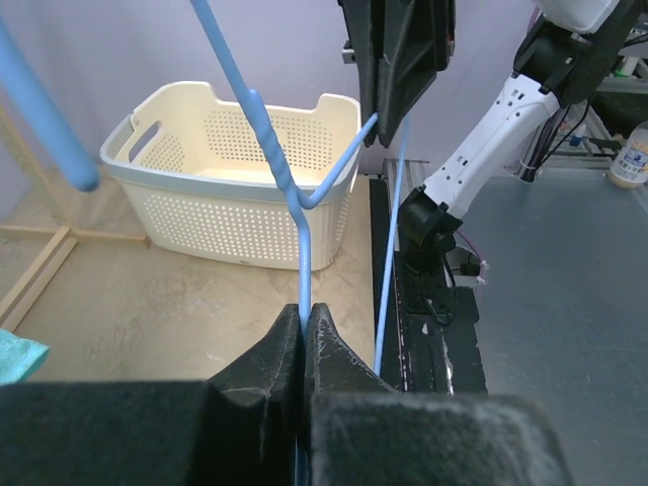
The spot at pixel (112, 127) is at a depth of 85cm.
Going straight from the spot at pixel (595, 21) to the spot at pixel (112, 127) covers 87cm.
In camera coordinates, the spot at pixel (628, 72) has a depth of 108cm.
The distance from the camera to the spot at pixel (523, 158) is 82cm.
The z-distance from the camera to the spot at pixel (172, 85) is 70cm.
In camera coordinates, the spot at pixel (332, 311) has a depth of 62cm.
